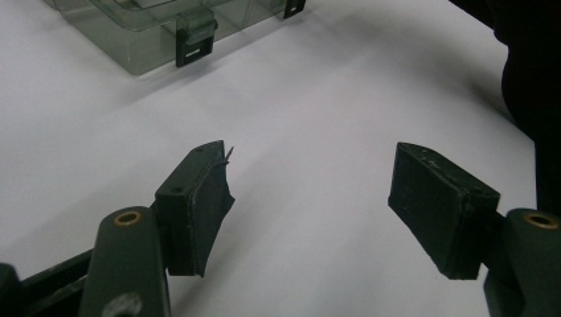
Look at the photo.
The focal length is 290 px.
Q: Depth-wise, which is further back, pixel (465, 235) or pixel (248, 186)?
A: pixel (248, 186)
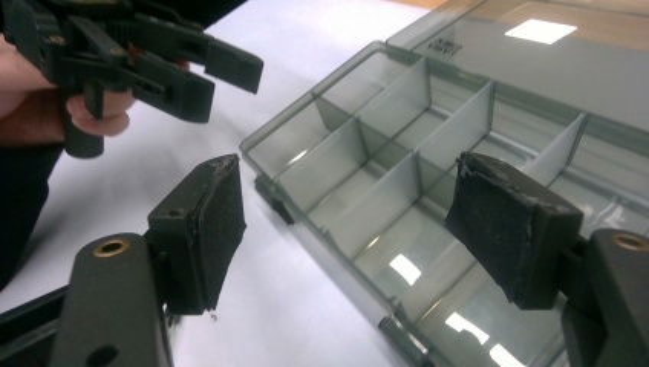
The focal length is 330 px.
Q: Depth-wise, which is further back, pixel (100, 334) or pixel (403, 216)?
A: pixel (403, 216)
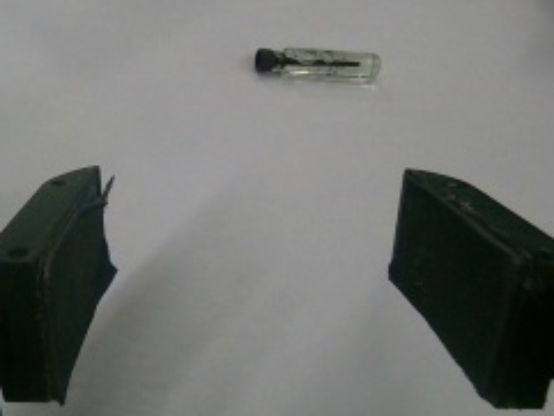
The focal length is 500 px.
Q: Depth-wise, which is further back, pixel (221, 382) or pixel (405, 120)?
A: pixel (405, 120)
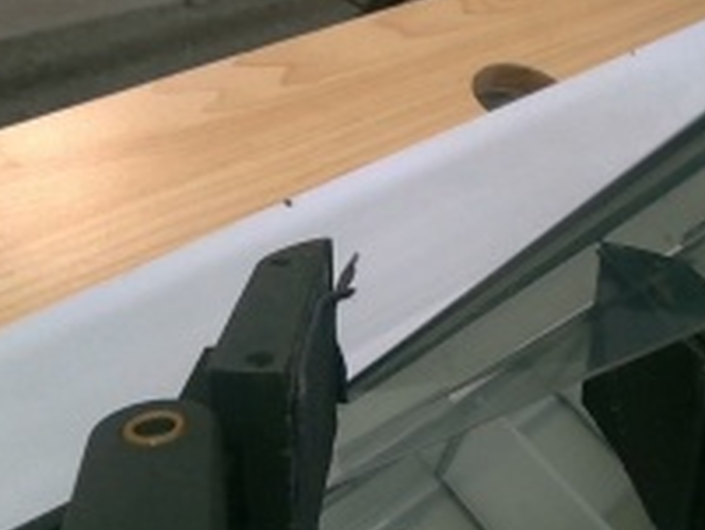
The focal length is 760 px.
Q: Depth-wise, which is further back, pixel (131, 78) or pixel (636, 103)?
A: pixel (131, 78)
